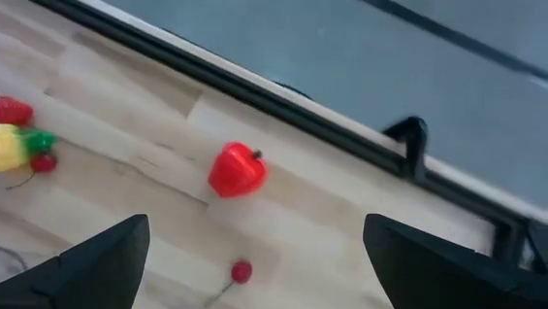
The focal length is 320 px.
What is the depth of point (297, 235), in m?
0.356
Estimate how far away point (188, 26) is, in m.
1.358
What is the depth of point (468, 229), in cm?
37.6
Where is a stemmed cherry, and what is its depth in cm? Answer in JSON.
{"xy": [239, 272], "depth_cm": 32.7}
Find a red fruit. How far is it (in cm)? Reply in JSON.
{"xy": [238, 170], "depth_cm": 31.7}
